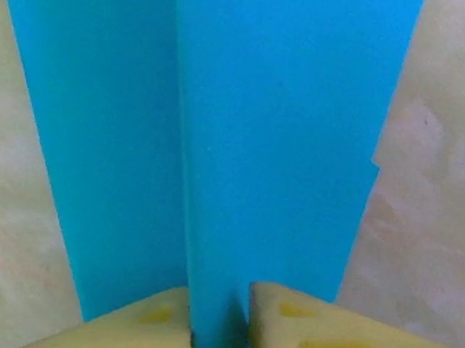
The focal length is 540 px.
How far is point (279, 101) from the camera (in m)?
0.12
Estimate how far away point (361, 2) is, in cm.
14.0
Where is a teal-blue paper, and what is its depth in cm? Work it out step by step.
Position in the image: (216, 4)
Edges: (13, 25), (378, 130)
Span in pixels = √((378 - 13)² + (130 - 25)²) = 380 px
True span ≈ 8.8 cm
Distance from the camera = focal length × true span / span in pixels = 540 × 8.8 / 380 = 12.5 cm
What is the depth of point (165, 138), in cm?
11.3
